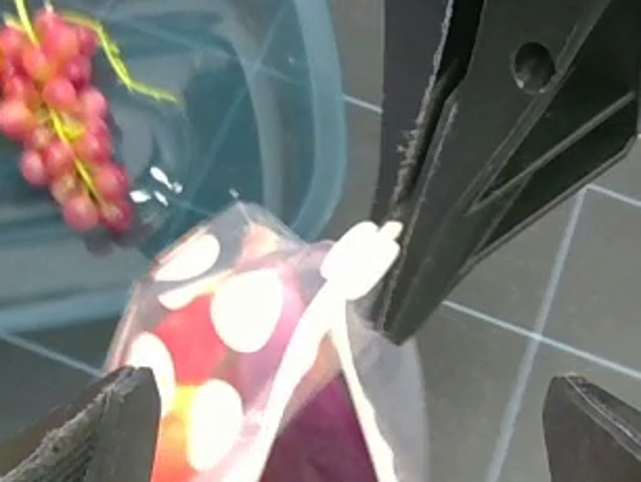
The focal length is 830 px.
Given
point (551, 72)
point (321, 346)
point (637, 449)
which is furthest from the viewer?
point (321, 346)

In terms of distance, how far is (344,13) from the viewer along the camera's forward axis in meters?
0.544

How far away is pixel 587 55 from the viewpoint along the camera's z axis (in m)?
0.177

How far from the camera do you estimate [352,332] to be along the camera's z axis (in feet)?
0.608

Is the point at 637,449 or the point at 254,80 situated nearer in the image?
the point at 637,449

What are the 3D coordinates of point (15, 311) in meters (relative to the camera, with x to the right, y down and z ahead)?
(-0.140, 0.033, 0.387)

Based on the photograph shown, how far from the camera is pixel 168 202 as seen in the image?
1.610 feet

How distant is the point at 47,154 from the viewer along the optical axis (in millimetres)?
460

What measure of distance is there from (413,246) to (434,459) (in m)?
0.278

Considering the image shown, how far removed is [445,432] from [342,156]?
0.517 ft

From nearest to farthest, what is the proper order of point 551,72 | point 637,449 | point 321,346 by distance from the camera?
point 637,449 → point 551,72 → point 321,346

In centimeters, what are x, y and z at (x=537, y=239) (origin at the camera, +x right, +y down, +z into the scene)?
(12.8, 0.0, 48.1)

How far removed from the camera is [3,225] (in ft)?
1.593

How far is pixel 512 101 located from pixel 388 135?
3.1cm

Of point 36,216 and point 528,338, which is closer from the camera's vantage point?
point 528,338

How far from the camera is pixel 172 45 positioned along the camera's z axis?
1.750ft

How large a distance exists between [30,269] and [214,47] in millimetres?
179

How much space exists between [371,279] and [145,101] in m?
0.367

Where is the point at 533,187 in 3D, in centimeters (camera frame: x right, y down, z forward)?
(5.2, -1.3, 19.9)

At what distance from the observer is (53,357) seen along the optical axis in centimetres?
45.5

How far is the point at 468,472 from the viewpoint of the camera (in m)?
0.428

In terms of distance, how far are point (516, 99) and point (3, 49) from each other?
41.2 cm

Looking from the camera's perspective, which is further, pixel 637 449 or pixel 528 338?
pixel 528 338
